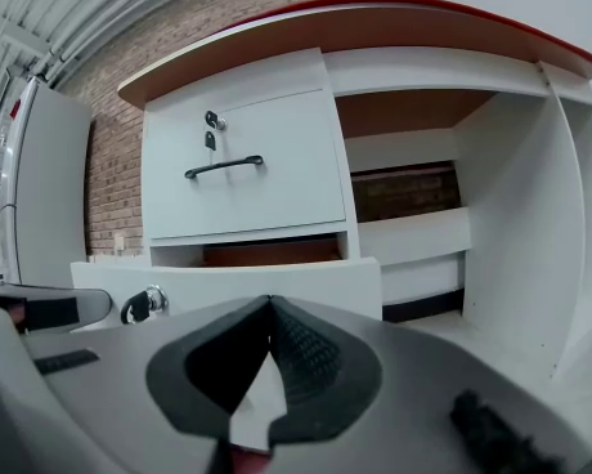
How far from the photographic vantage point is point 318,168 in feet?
0.734

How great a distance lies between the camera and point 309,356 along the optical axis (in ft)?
0.271

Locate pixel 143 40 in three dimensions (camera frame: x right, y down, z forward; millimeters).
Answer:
(-1195, -1528, 767)

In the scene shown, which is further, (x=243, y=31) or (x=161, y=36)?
(x=161, y=36)

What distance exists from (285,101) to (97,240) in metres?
1.595

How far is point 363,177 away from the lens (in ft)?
2.478

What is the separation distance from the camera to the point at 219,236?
0.247 m

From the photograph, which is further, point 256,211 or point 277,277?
point 256,211

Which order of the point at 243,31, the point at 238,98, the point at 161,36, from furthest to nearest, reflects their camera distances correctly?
the point at 161,36 > the point at 238,98 > the point at 243,31

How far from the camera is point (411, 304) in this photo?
2.441ft

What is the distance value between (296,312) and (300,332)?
11 millimetres

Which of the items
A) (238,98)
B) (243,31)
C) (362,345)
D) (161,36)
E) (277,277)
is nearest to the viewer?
(362,345)

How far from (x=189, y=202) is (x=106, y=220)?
4.304 feet

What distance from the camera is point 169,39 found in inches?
29.62

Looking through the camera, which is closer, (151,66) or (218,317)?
(218,317)

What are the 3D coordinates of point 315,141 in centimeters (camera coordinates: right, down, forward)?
(2.7, -11.6, 22.0)

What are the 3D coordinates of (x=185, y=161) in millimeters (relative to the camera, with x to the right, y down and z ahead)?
(-160, -107, 241)

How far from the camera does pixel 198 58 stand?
182mm

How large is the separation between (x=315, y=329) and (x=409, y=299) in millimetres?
829

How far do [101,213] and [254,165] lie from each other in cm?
146.5

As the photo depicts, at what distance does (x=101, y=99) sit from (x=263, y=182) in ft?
6.385

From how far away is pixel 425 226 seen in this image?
1.976 feet

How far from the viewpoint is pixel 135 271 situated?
0.420ft
